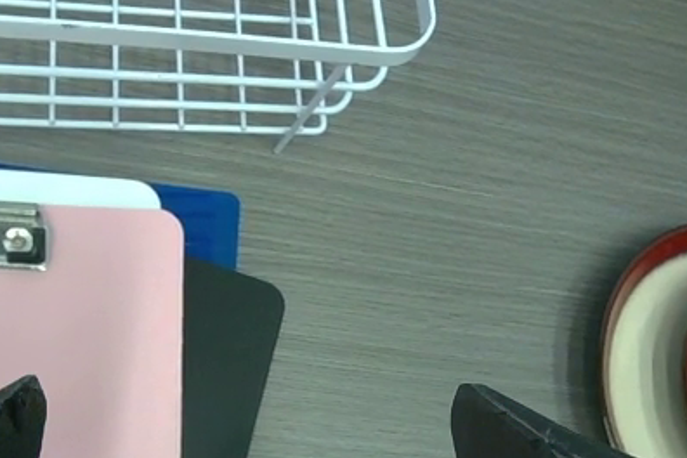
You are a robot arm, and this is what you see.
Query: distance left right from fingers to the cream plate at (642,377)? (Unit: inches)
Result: Right 8.1 inches.
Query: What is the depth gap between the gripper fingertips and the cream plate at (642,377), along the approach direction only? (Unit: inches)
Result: 5.0 inches.
